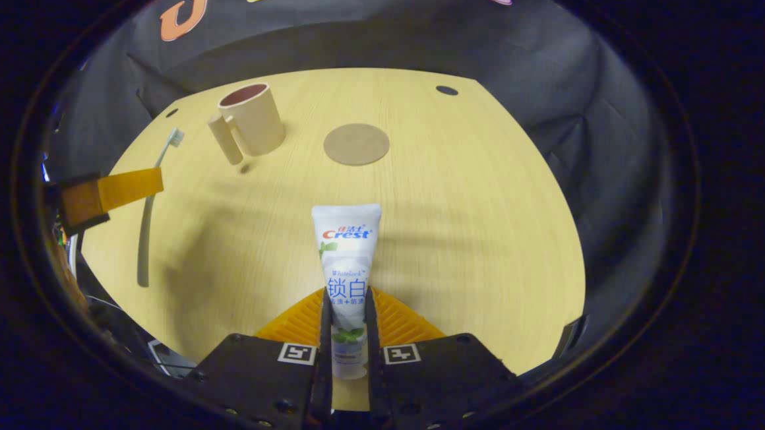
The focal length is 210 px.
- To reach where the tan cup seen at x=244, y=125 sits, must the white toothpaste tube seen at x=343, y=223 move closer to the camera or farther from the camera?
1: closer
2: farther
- 2: farther
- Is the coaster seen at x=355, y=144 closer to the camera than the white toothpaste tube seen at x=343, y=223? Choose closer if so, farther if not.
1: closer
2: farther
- 2: farther
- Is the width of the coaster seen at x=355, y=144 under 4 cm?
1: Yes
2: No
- 2: No
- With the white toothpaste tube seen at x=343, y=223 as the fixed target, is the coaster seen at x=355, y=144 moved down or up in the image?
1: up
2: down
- 2: down
